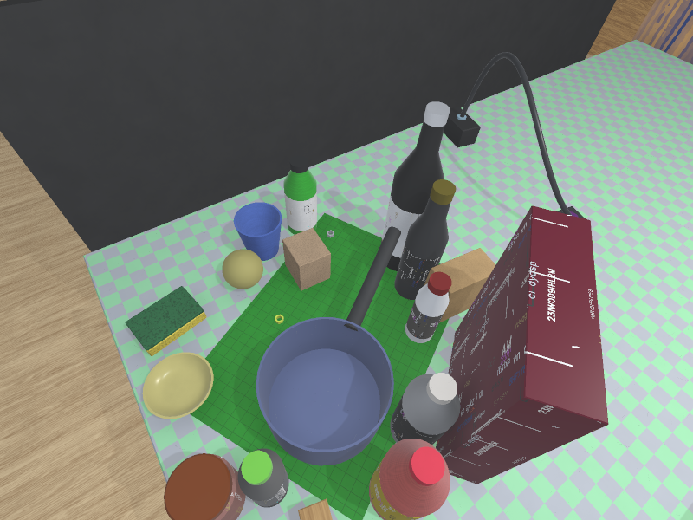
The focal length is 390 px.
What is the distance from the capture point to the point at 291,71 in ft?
2.751

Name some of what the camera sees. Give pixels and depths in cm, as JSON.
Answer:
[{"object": "jar", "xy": [204, 490], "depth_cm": 40.5}, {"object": "pot", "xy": [329, 380], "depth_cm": 57.4}, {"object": "bottle", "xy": [263, 477], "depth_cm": 38.7}]

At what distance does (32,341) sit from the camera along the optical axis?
1.401m

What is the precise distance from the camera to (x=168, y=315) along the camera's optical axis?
0.599 metres

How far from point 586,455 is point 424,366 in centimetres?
24.2

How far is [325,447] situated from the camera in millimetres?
518

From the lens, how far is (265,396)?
0.522 m

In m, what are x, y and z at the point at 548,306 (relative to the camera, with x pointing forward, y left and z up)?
(0.331, -0.172, -0.039)

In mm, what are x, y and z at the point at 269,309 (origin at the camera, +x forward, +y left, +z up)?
(644, 127, -82)

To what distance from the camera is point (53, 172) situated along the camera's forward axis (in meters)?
0.701

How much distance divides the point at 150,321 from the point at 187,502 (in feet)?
0.922

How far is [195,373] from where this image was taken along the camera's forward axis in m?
0.568

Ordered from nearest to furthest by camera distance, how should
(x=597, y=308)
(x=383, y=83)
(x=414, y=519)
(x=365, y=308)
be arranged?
1. (x=597, y=308)
2. (x=414, y=519)
3. (x=365, y=308)
4. (x=383, y=83)

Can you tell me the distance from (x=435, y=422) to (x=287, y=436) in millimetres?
211

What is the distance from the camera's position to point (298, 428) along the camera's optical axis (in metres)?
0.531

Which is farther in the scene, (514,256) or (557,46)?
(557,46)

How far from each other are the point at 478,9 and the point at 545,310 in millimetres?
1014
